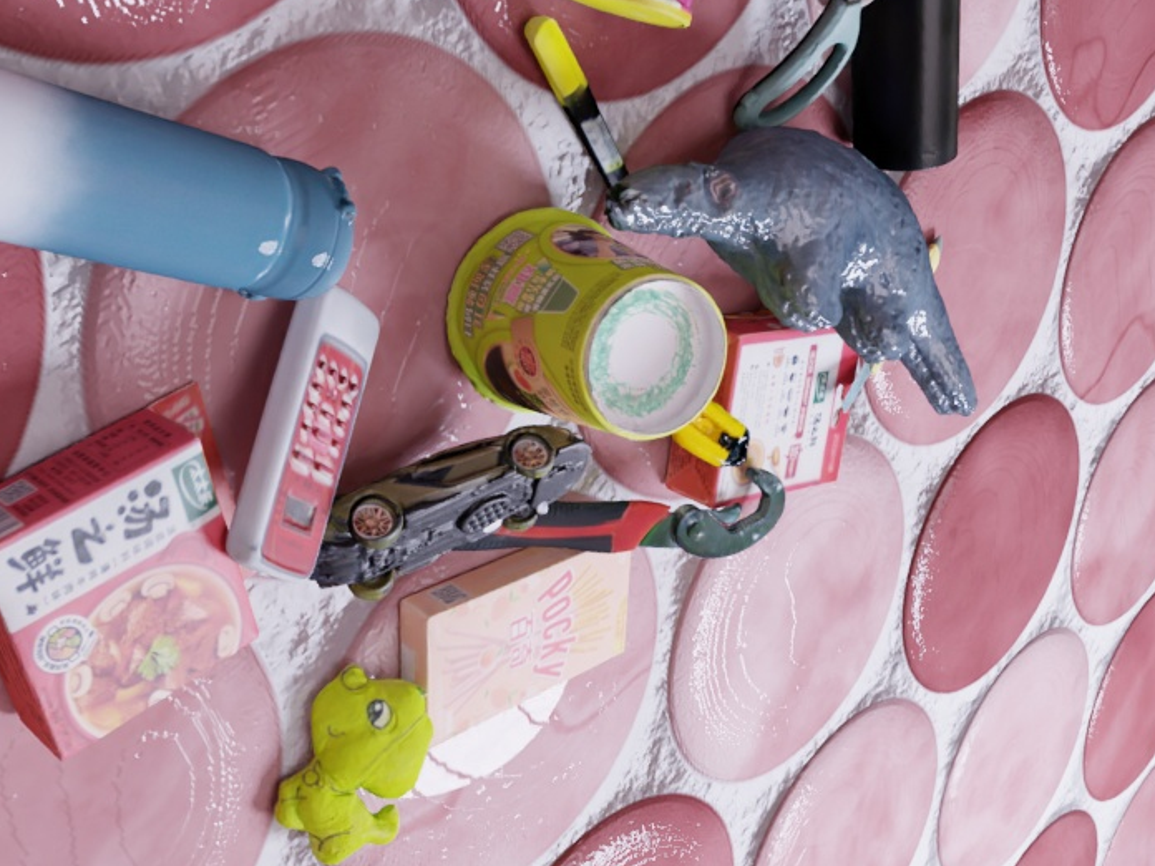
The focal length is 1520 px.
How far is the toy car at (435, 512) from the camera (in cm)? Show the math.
Endpoints: (311, 576), (584, 442)
Real span: about 15.3 cm
Apparent span = sqrt((584 - 311)^2 + (576 - 442)^2) = 304 px
Depth = focal length * real span / apparent span = 1520 * 15.3 / 304 = 76.5 cm
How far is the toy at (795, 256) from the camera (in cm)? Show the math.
Endpoints: (609, 192), (976, 404)
Real span: about 24.9 cm
Apparent span = sqrt((976 - 609)^2 + (404 - 192)^2) = 424 px
Depth = focal length * real span / apparent span = 1520 * 24.9 / 424 = 89.3 cm
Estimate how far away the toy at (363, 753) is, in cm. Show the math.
Endpoints: (398, 678), (325, 865)
Real span: about 10.6 cm
Apparent span = sqrt((398 - 325)^2 + (865 - 678)^2) = 201 px
Depth = focal length * real span / apparent span = 1520 * 10.6 / 201 = 80.2 cm
